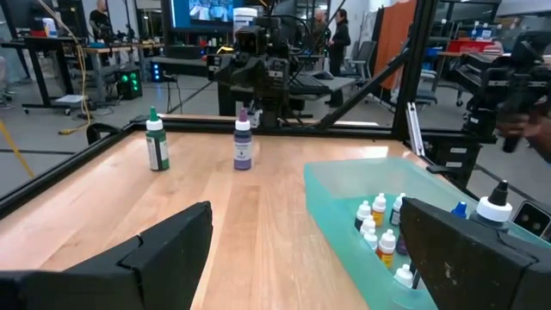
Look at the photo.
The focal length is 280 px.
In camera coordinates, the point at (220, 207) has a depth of 43 centimetres.
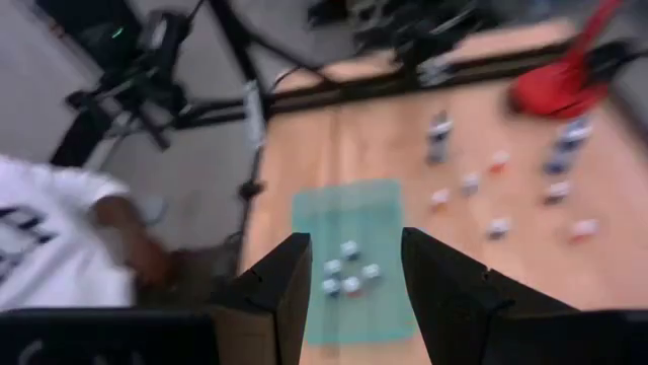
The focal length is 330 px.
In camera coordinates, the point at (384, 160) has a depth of 67 centimetres.
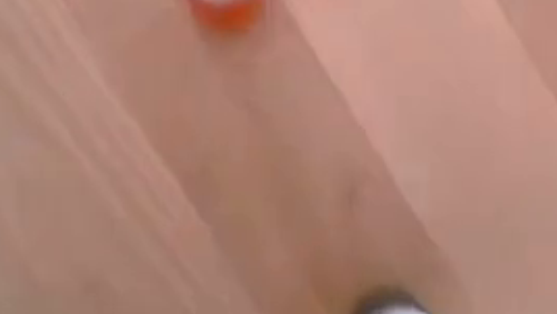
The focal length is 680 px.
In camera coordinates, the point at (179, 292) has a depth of 18 centimetres.
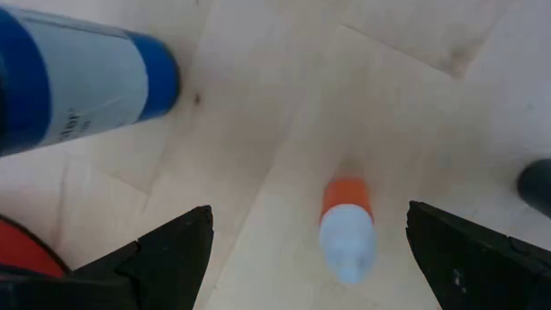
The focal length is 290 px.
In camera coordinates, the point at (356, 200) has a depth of 10 centimetres.
